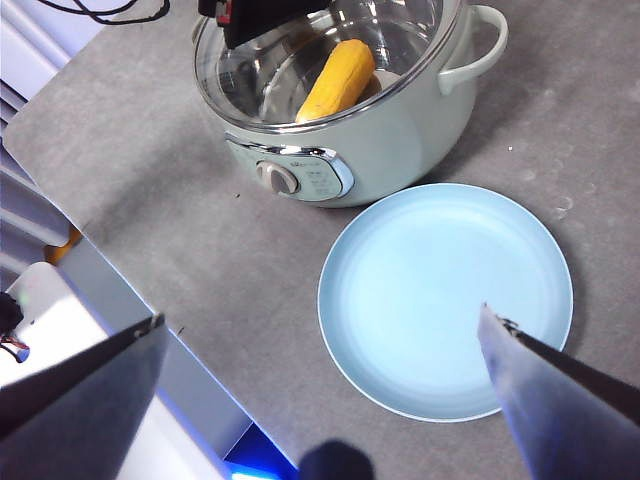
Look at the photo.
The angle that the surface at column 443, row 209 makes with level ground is 30 deg.
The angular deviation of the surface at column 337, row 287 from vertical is 53 deg.
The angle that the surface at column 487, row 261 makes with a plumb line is 89 deg.
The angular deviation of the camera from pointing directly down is 33 deg.
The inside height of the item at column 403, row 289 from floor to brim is 1.7 cm.
